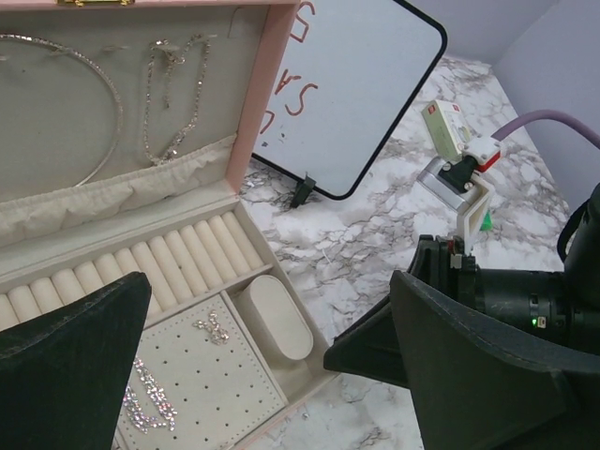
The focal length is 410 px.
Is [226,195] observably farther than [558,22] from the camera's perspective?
No

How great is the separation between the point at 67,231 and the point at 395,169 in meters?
0.447

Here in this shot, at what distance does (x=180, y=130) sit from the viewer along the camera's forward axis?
273 millimetres

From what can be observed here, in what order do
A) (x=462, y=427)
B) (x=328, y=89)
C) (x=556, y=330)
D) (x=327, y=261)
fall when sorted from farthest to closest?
(x=327, y=261) → (x=328, y=89) → (x=556, y=330) → (x=462, y=427)

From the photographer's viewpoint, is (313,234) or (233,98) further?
(313,234)

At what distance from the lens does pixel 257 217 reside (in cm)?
44.9

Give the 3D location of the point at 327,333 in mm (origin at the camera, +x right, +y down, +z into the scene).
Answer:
(28, 112, 420)

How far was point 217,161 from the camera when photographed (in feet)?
1.038

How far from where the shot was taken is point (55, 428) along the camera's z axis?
8.6 centimetres

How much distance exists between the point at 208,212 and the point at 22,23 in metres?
0.182

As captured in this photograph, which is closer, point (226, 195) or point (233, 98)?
point (233, 98)

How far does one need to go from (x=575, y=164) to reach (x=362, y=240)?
0.554 meters

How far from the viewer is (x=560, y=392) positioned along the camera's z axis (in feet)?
0.193

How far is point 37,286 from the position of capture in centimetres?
25.9

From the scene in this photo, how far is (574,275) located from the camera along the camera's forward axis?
0.242m

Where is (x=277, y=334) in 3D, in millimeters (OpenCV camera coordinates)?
(-17, 84, 309)

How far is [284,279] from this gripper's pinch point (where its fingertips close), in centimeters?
19.9

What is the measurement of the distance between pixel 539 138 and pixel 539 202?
0.613ft

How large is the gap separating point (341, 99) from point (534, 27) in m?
0.666

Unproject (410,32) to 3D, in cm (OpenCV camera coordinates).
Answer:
(11.0, -19.2, 40.9)

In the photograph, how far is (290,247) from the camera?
1.482 ft

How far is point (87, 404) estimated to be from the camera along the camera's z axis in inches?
3.94

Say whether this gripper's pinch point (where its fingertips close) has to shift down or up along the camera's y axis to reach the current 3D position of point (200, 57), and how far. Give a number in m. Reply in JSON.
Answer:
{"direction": "up", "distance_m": 0.119}

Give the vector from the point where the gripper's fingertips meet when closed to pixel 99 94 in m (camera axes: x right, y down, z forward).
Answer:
(-0.097, -0.092, 0.068)

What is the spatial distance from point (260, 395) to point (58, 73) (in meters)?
0.234

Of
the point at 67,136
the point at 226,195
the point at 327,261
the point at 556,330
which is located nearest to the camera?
the point at 67,136

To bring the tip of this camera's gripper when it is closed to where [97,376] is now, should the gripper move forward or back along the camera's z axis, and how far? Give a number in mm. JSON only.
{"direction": "back", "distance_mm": 43}
